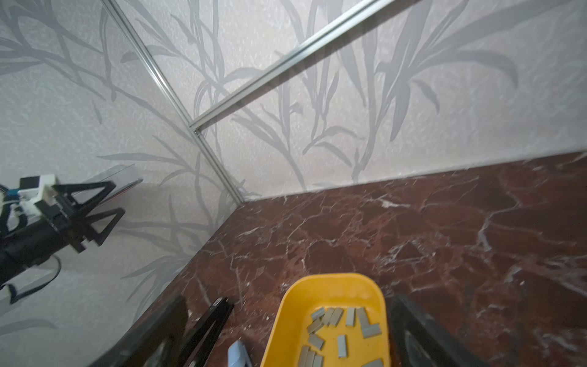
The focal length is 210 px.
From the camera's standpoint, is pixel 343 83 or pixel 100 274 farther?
pixel 100 274

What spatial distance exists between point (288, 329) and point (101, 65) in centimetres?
95.7

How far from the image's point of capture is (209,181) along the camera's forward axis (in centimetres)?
95.8

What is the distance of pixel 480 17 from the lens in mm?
378

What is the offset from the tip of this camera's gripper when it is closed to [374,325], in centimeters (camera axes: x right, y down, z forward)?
(13.5, 14.8, 21.7)

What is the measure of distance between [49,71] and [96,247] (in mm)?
515

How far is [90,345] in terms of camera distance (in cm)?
60.3

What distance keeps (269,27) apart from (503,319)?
70.0cm

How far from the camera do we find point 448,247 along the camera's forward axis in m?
0.356

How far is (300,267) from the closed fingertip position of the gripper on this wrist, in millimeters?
412

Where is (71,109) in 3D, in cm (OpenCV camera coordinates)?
(-66.6, -21.9, 64.1)

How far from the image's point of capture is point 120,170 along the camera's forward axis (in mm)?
637

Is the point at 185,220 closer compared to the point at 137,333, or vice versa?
the point at 137,333

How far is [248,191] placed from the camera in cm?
99.9

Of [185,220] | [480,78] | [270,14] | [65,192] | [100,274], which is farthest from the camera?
[185,220]

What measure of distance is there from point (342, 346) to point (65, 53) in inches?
41.06

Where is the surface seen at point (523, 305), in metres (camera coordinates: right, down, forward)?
(0.295, 0.140, 0.256)

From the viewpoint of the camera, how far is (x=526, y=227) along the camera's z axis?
1.058 ft

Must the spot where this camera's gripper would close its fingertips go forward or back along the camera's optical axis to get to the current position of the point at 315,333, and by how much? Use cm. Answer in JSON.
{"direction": "forward", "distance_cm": 25.3}

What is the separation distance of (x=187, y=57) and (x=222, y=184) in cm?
50.1

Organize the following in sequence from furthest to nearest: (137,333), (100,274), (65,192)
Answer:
(100,274) > (65,192) > (137,333)

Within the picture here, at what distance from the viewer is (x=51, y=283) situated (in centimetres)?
56.6

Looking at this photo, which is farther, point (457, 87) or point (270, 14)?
point (270, 14)

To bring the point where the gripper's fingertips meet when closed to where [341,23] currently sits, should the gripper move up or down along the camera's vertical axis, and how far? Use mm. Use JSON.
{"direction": "up", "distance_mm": 380}

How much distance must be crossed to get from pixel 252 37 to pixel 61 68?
59.9 cm

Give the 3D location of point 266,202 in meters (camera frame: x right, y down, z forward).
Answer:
(-0.083, 0.067, 0.861)

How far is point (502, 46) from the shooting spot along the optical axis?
38.4 cm
